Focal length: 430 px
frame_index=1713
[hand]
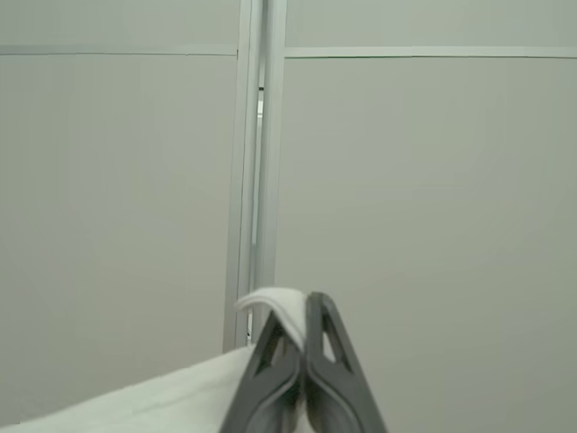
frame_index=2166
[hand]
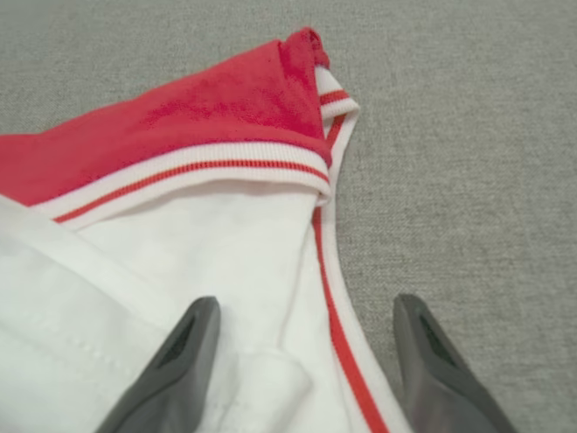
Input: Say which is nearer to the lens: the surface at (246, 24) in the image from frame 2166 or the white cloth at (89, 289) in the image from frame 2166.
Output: The white cloth at (89, 289) in the image from frame 2166.
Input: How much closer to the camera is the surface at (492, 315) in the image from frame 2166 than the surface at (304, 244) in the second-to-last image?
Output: 0.558 metres.
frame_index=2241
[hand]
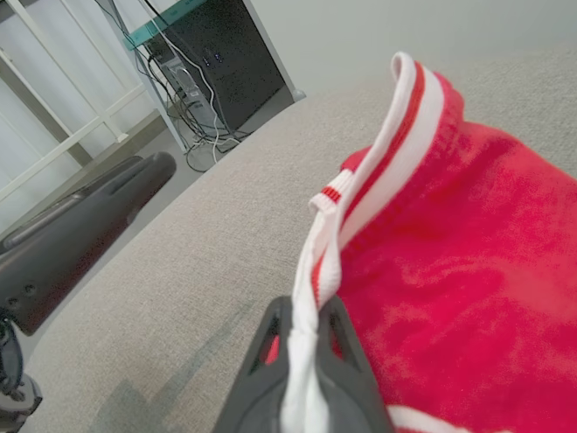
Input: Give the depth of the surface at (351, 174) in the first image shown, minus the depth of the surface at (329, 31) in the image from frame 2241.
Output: -0.202 metres.
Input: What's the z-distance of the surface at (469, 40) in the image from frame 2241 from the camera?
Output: Approximately 0.700 metres.
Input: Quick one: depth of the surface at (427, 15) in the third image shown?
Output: Approximately 0.724 metres.
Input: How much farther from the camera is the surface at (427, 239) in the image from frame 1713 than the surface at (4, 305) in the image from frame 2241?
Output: 0.517 metres.
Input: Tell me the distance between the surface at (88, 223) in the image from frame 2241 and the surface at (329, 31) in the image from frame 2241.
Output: Approximately 0.834 metres.
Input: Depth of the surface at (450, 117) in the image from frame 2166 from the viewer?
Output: Approximately 0.158 metres.
